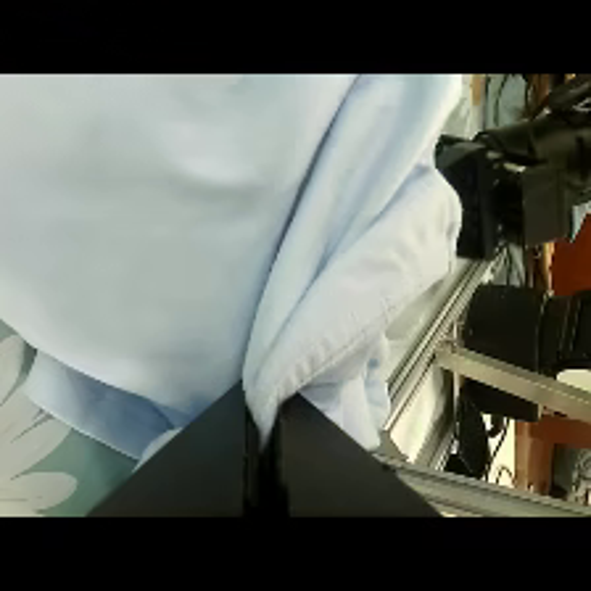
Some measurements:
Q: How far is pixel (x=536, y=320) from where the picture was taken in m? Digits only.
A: 0.716
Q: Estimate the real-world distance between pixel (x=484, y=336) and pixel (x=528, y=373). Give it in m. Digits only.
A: 0.153
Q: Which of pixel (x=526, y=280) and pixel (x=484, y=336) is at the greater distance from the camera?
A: pixel (x=526, y=280)
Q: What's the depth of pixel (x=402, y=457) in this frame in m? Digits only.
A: 0.497
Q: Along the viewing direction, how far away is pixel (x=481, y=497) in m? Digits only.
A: 0.425
